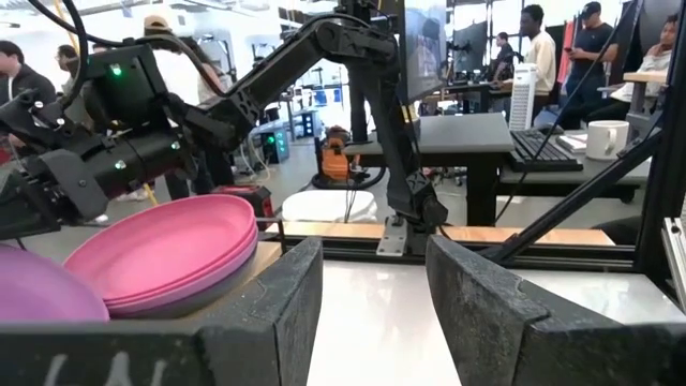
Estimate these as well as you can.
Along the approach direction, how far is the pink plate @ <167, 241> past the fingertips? About 26.4 centimetres along the axis.
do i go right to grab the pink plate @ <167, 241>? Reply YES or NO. NO
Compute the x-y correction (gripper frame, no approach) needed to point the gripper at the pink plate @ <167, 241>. You'd move 21.9 centimetres left and 13.2 centimetres down.
